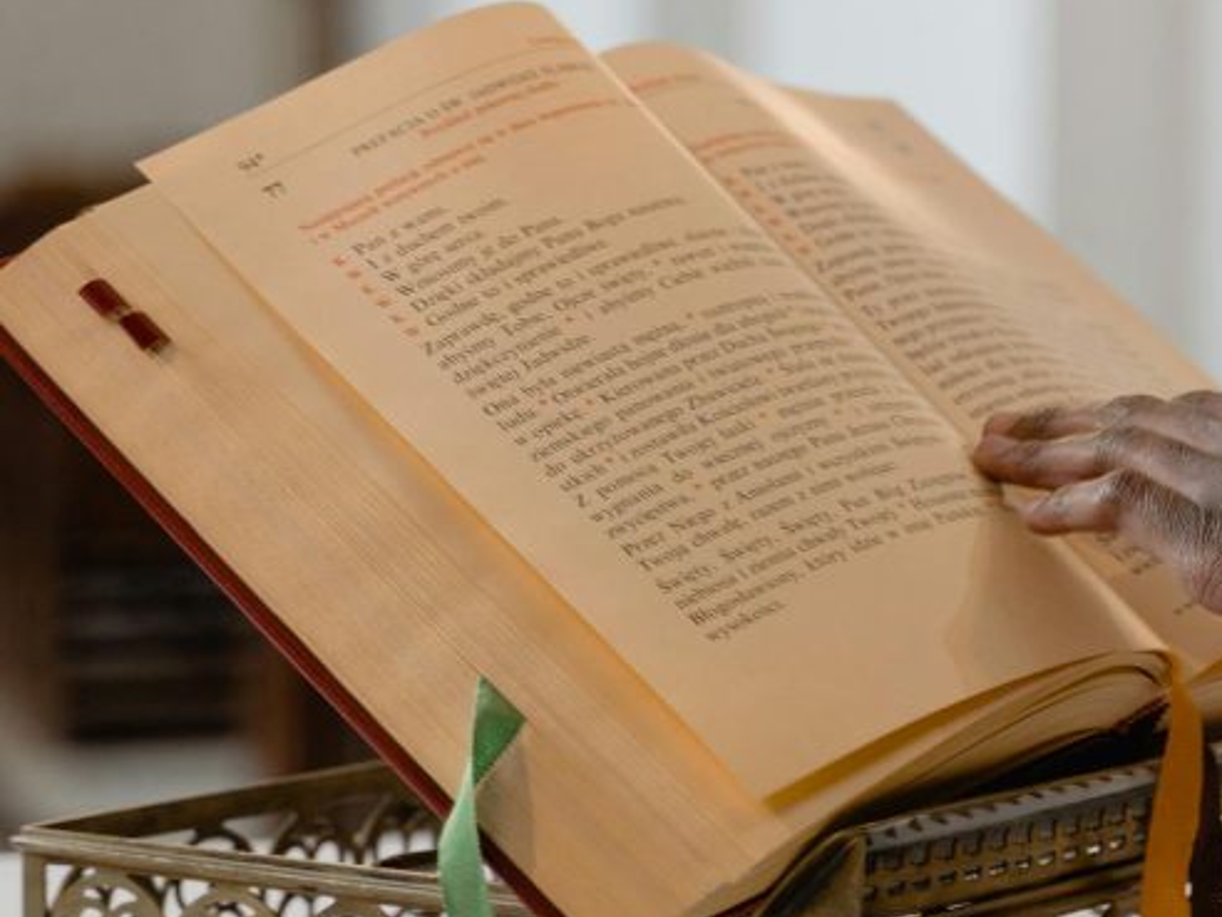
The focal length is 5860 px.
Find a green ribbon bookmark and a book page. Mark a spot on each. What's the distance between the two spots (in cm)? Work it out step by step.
Green ribbon bookmark: at (485, 915), depth ≈ 150.1 cm
Book page: at (637, 393), depth ≈ 153.5 cm
Offset in the image plane ≈ 13.9 cm
Depth offset = 153.5 - 150.1 = 3.4 cm
Straight-line distance = √(offset in the image plane² + depth offset²) = √(13.9² + 3.4²) = 14.3 cm
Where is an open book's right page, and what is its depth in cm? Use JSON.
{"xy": [942, 287], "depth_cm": 169.5}
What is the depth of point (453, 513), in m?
1.515
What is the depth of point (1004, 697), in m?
1.515
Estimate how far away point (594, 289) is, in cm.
155.5
